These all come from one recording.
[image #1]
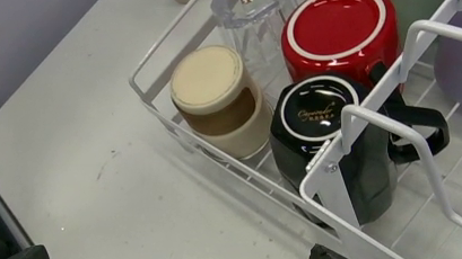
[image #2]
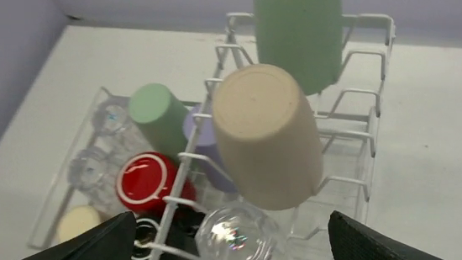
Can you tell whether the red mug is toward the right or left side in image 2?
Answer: Left
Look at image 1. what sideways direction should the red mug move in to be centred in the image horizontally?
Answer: Left
